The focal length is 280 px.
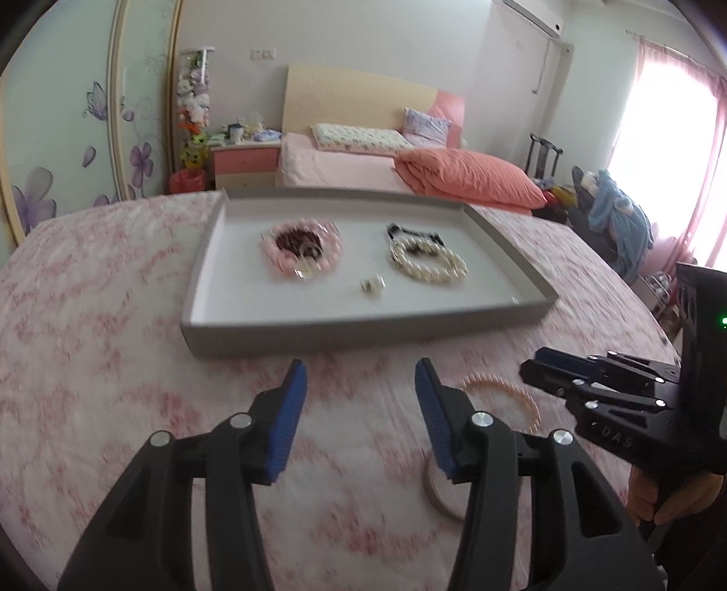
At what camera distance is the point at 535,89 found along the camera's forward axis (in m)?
1.957

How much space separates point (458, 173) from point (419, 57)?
1470mm

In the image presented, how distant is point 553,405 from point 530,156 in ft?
8.814

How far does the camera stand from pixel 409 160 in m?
1.360

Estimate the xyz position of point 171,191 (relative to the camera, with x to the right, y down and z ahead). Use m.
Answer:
(-1.267, -0.692, 1.467)

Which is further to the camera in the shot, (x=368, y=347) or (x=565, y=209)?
(x=565, y=209)

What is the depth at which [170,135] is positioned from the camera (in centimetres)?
148.5

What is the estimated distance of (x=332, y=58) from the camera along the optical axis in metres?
1.538

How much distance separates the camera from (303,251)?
0.253 metres

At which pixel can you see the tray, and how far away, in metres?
[363,331], 0.182 metres

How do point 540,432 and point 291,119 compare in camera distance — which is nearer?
point 540,432

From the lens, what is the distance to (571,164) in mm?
2024

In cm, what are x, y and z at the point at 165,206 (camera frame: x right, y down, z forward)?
(-27.0, -12.3, 30.5)

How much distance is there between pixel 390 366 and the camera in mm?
192

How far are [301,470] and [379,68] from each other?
2401 mm

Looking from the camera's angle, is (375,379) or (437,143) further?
(437,143)

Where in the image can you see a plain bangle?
[438, 493]

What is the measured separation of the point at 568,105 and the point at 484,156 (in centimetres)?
199.5

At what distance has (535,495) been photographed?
53 millimetres
